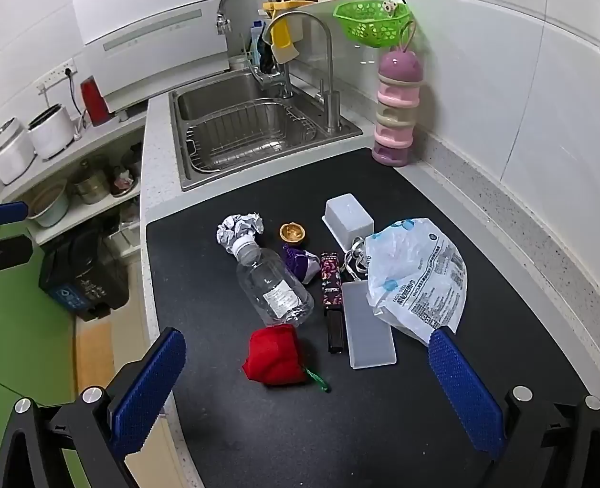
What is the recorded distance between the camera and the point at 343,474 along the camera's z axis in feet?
0.71

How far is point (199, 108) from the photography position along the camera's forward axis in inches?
41.25

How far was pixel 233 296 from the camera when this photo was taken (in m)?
0.36

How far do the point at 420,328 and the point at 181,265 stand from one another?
32.8 centimetres

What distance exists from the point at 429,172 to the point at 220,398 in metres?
0.50

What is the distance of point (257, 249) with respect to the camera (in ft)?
1.15

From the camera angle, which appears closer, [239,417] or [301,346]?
[239,417]

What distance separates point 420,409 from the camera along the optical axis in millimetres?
250

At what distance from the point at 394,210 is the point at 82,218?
1479 mm

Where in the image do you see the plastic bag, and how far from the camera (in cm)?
(419,276), 29.6 cm

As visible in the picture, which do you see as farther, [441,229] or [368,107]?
[368,107]

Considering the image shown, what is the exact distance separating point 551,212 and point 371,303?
30.0cm

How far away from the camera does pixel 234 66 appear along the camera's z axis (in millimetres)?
1074

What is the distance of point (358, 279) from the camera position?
0.36m

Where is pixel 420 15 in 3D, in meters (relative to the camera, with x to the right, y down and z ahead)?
(0.202, -0.396, 0.358)

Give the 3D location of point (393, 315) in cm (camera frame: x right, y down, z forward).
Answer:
(9.3, 7.1, 27.6)

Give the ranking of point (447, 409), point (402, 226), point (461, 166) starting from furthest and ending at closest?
point (461, 166)
point (402, 226)
point (447, 409)

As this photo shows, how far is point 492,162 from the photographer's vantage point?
1.239 feet
